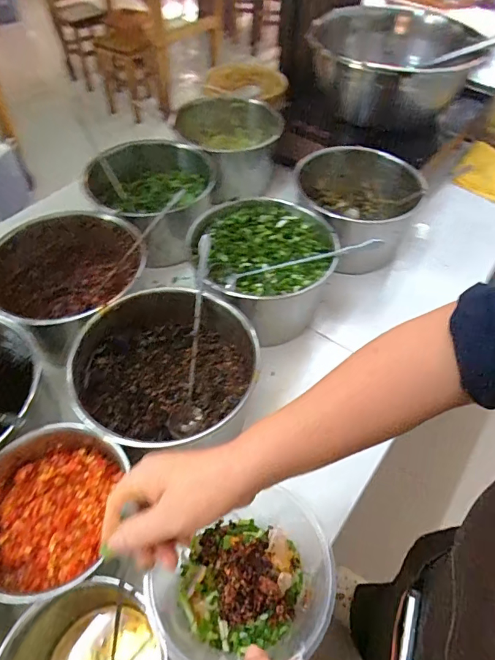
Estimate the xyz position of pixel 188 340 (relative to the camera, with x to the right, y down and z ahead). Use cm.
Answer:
(-8.2, 1.5, 59.5)

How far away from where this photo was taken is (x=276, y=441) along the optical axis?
0.32 meters

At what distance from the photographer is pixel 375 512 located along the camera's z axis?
3.655ft

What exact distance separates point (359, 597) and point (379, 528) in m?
0.17

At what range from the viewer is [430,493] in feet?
3.56

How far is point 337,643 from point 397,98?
1.25 meters

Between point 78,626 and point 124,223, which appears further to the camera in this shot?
point 124,223

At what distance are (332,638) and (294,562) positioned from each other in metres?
0.81

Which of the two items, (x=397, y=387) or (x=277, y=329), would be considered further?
(x=277, y=329)

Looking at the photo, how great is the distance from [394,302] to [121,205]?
20.27 inches

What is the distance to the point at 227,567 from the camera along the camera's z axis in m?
0.42

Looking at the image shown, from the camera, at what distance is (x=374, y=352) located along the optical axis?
0.34m

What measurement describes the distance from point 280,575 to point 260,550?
1.17 inches

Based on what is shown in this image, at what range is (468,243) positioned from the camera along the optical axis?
813 millimetres

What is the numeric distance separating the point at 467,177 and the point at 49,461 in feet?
3.01

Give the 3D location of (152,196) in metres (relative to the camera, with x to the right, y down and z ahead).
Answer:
(-0.179, -0.250, 0.808)

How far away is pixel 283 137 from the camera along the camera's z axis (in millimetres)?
885

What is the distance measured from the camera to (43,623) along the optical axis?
0.43m

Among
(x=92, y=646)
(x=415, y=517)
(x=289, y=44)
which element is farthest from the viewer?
(x=415, y=517)

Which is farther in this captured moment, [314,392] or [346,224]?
[346,224]

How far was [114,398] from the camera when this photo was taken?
0.52 metres

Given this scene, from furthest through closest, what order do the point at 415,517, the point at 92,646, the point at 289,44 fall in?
the point at 415,517
the point at 289,44
the point at 92,646

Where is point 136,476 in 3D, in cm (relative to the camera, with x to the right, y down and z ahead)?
(-8.7, 11.5, 33.6)
